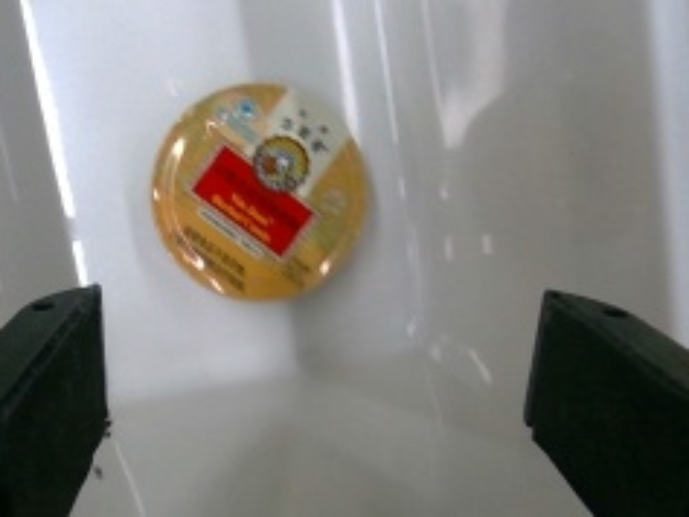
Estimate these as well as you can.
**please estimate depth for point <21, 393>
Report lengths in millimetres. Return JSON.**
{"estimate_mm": 67}

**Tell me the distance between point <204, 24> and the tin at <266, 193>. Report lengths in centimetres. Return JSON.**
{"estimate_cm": 6.7}

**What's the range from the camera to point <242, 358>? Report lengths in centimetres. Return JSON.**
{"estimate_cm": 23.2}

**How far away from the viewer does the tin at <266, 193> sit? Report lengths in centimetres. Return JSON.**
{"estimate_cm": 20.0}

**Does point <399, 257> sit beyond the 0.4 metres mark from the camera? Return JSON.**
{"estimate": false}

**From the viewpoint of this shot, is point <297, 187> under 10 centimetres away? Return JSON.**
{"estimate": false}

